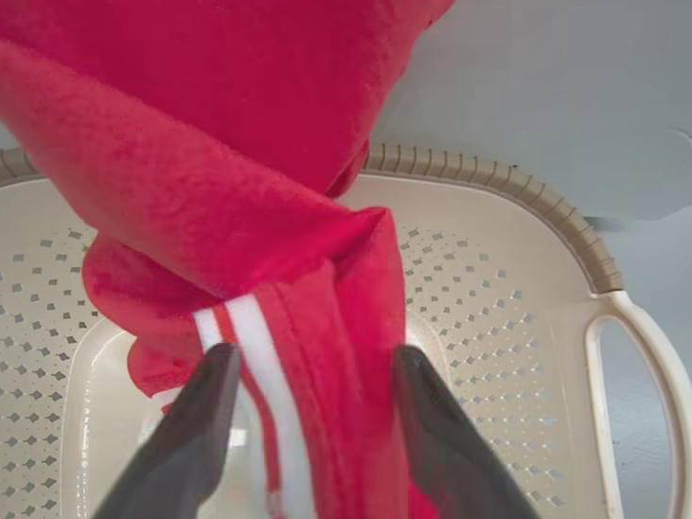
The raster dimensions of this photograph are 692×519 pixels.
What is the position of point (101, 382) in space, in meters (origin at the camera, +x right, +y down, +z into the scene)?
(-0.144, 0.072, 0.261)

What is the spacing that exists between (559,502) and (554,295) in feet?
0.297

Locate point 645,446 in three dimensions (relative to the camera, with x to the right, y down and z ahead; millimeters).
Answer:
(232, 145, 348)

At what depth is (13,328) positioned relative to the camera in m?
0.211

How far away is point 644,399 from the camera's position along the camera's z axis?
35.4 cm

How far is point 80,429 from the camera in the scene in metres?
0.252

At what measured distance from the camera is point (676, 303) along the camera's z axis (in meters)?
0.395

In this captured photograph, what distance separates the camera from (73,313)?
24.4 centimetres

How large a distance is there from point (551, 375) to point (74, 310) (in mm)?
244

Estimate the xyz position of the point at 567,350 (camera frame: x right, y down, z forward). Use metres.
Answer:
(0.097, 0.040, 0.202)

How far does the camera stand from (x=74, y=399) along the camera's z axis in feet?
0.836

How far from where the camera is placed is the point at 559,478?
19.5 centimetres

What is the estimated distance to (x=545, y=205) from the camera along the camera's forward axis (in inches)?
7.30

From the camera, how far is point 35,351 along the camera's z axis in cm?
22.8
